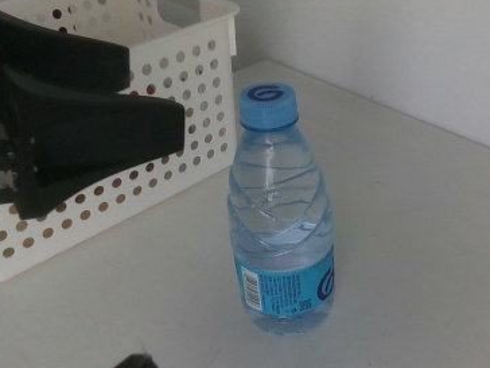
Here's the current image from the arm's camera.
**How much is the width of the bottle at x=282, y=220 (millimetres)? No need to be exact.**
61

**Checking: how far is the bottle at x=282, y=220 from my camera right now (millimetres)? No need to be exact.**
338

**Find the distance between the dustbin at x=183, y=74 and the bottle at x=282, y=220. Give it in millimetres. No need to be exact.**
209

